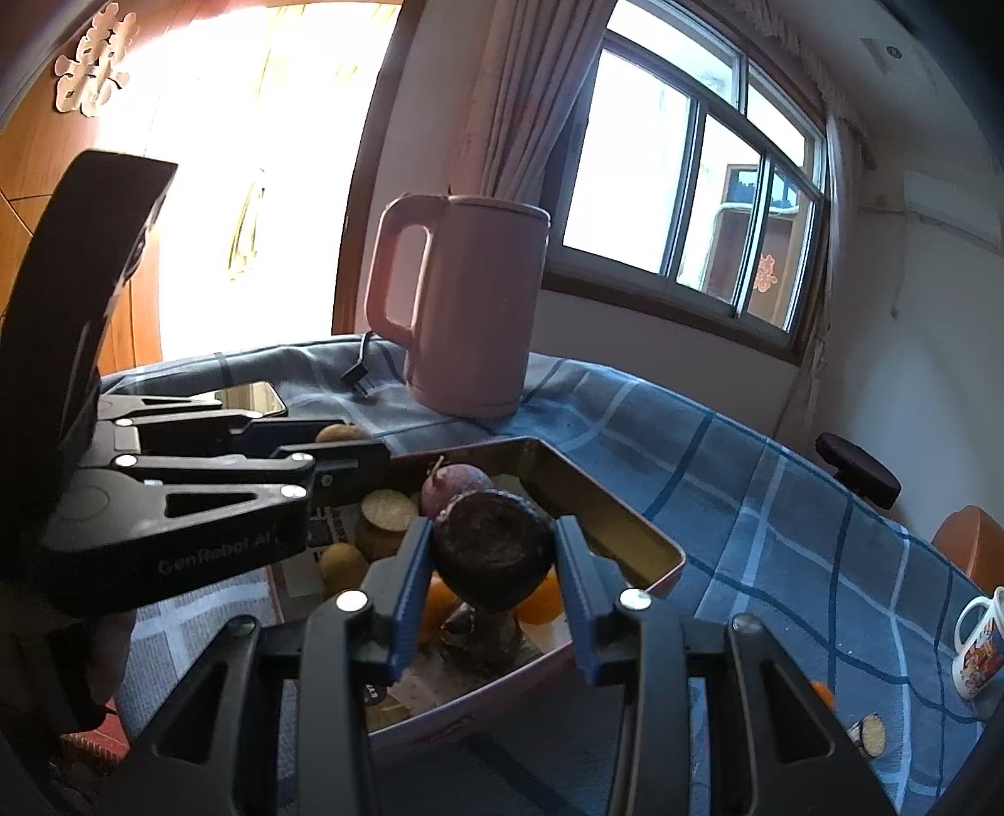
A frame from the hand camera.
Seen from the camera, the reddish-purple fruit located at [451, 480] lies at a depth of 20.9 cm.
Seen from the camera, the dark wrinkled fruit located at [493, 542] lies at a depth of 10.8 cm.
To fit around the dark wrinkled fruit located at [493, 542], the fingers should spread 3.7 cm.
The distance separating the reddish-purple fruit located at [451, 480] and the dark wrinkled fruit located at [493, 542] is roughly 10.3 cm.
